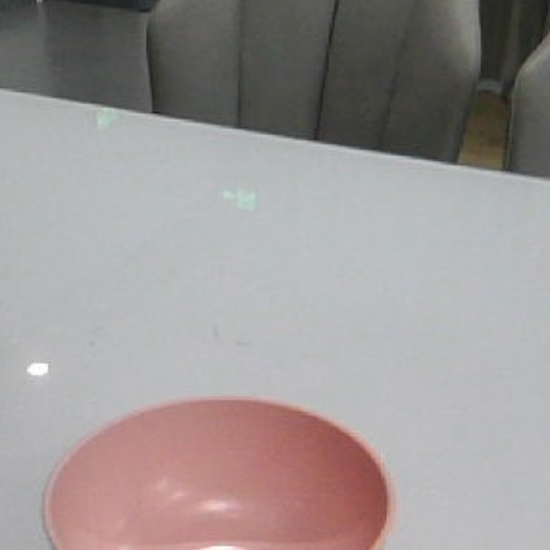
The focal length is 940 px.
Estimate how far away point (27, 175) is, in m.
0.810
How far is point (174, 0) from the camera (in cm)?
130.5
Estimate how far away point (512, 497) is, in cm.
46.6
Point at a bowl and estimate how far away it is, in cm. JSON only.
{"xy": [224, 491], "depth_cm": 41.8}
